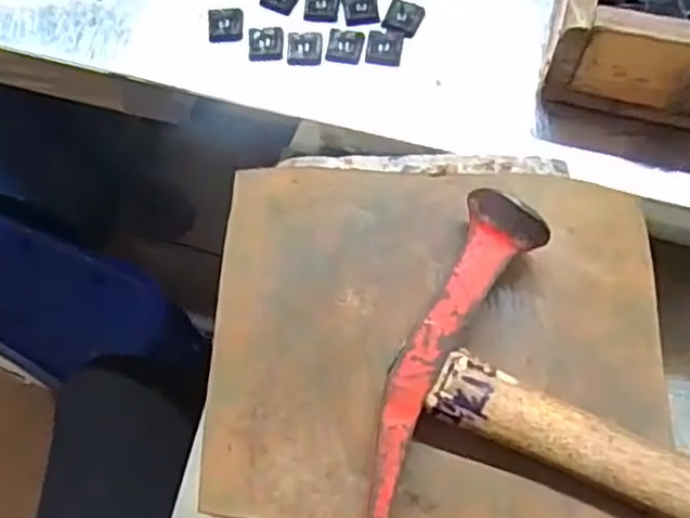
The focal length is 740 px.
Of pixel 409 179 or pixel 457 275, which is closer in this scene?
pixel 457 275

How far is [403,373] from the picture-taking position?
0.277 m

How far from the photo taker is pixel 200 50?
0.402 metres

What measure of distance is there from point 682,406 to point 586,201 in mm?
190

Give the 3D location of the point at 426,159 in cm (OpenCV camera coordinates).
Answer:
(3.7, -4.6, 34.1)

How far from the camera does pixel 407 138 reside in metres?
0.396

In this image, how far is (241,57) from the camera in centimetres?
40.0

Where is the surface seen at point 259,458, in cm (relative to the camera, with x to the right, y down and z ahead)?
(-3.4, 7.9, 29.4)

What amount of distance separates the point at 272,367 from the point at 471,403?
3.22 inches

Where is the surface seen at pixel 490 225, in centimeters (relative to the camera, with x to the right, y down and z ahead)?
(5.7, -1.3, 29.2)

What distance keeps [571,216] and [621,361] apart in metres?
0.064

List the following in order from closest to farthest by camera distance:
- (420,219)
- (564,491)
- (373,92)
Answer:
(564,491), (420,219), (373,92)

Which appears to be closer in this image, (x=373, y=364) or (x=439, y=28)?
(x=373, y=364)

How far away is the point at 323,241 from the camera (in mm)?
321

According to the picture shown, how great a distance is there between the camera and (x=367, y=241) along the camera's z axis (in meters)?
0.323

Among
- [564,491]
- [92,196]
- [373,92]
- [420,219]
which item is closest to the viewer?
[564,491]

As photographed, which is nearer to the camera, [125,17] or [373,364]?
[373,364]

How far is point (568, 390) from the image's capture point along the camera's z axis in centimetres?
29.9

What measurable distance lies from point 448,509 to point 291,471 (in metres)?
0.062

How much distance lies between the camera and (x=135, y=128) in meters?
0.988

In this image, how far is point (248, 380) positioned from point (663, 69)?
0.232m

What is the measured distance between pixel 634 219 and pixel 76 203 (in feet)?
2.796

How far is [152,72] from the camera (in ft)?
1.316
